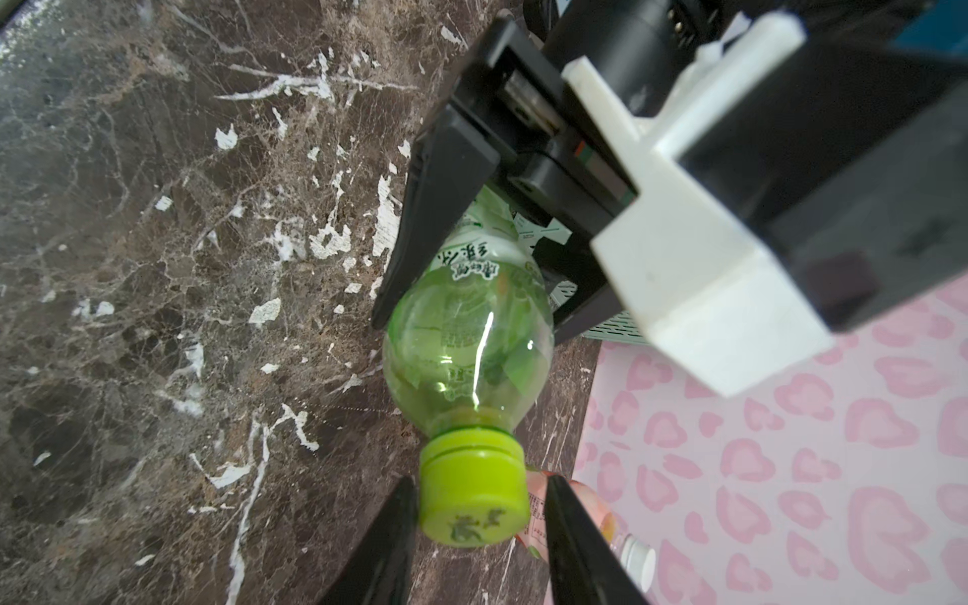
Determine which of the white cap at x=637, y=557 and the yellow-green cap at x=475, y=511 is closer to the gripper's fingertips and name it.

The yellow-green cap.

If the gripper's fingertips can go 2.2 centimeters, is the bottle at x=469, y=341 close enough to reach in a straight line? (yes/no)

No.

